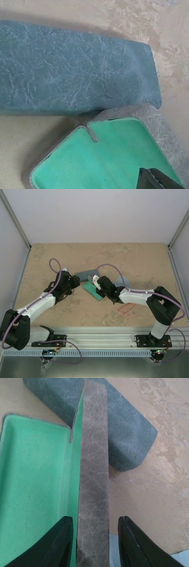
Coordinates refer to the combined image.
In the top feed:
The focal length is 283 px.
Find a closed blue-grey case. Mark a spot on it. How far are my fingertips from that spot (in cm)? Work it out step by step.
Where the fingertips would meet: pixel (58, 184), depth ≈ 9.5 cm
Closed blue-grey case: pixel (68, 70), depth ≈ 21.3 cm
Ahead = object depth − fingertip depth = 21.3 − 9.5 = 11.8 cm
Right of the fingertips ≈ 0.9 cm
Down from the fingertips ≈ -4.5 cm
Distance = √(ahead² + right² + down²) = √(11.8² + 0.9² + (-4.5)²) = 12.7 cm
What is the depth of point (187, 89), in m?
0.342
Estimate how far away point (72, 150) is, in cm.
22.6
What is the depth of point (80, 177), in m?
0.231
